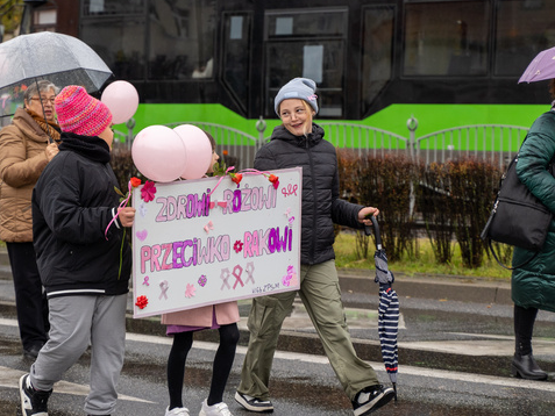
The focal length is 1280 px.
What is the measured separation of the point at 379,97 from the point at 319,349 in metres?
9.63

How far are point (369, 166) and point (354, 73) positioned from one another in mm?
5806

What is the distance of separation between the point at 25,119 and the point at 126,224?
2531 mm

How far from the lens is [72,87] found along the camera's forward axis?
5.95m

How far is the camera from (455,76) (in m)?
17.2

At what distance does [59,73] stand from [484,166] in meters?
4.68

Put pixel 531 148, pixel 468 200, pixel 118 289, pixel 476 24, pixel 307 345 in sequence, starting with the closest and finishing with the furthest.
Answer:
1. pixel 118 289
2. pixel 531 148
3. pixel 307 345
4. pixel 468 200
5. pixel 476 24

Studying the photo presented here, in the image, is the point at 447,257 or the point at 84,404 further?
the point at 447,257

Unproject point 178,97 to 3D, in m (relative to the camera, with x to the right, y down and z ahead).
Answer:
(-1.52, -1.71, 19.62)

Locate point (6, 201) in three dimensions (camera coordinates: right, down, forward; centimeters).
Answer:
(-172, -4, 810)

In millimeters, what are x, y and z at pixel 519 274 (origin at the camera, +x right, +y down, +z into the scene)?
(1390, 383, 7477)

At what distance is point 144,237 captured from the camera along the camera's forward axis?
589 cm

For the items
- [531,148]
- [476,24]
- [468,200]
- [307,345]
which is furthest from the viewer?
[476,24]

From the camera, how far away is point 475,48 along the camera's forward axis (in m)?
17.1

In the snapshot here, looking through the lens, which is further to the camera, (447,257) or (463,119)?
(463,119)

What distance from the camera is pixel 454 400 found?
6.96 m

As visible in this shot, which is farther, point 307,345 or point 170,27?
point 170,27

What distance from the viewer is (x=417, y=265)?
1215cm

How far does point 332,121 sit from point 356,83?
67 centimetres

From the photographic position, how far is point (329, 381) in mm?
7452

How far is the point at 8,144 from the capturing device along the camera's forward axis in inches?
315

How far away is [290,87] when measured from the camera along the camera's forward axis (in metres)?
6.52

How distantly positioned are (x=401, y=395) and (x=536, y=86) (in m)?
10.1
